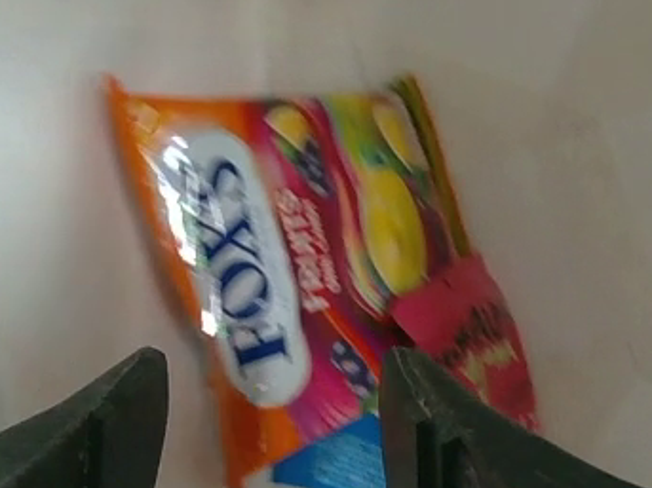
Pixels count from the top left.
the blue packet @ (333, 469) ↔ the red packet @ (466, 337) distance: 3 inches.
the red packet @ (466, 337) z distance from camera: 12 inches.
the blue packet @ (333, 469) depth (from camera): 10 inches.
the point at (498, 407) depth: 12 inches.
less depth (the point at (356, 346) vs the point at (428, 458)): The point at (428, 458).
the point at (462, 445) camera distance: 4 inches.
